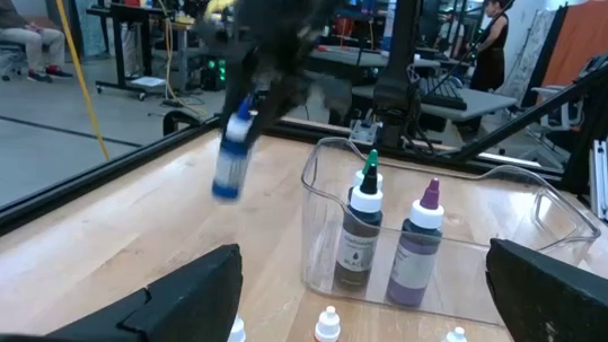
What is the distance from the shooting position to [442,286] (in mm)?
317

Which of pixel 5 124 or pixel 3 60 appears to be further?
pixel 3 60

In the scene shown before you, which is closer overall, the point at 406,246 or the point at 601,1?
the point at 406,246

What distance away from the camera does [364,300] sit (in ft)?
1.091

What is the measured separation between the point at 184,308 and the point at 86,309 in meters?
0.277

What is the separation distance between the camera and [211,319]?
8.4 centimetres

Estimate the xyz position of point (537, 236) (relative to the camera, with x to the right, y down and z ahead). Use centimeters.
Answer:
(32.4, 9.0, 48.0)

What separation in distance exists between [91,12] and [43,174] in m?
2.144

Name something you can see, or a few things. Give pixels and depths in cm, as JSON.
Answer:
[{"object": "blue-capped bottle", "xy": [232, 155], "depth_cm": 38.1}]

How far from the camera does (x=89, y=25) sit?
4.524m

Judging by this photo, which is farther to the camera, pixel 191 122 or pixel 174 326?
pixel 191 122

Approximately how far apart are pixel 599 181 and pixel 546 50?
347.7cm

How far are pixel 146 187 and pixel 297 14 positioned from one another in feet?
0.997

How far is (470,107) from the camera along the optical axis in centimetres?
103.7

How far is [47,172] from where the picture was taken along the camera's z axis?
2.324 metres

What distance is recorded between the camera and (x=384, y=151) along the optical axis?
736 mm

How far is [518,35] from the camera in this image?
11.534 feet

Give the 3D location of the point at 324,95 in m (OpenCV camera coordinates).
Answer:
(0.021, -0.075, 0.368)
